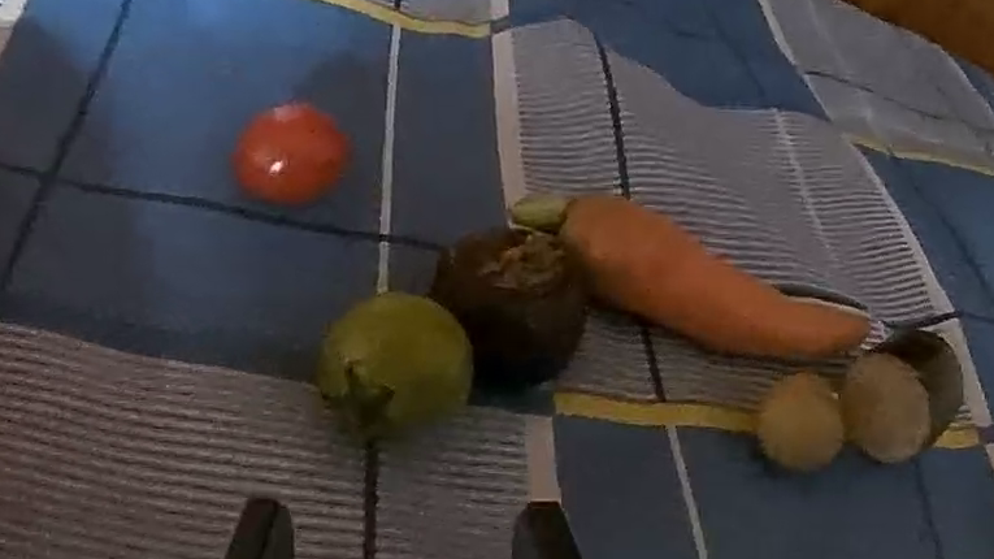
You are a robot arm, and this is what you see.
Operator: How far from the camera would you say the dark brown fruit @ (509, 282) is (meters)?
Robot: 0.19 m
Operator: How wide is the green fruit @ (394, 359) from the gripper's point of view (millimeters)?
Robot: 34 mm
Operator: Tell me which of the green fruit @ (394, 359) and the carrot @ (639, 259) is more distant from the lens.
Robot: the carrot
